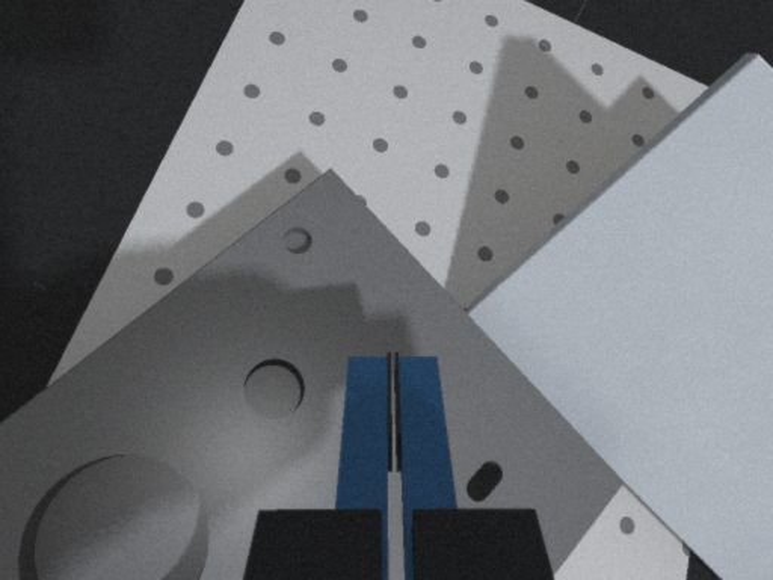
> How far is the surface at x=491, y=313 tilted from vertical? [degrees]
39
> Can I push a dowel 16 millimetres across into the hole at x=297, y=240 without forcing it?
no
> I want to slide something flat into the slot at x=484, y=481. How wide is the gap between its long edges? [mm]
7
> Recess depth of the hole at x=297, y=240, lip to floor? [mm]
5
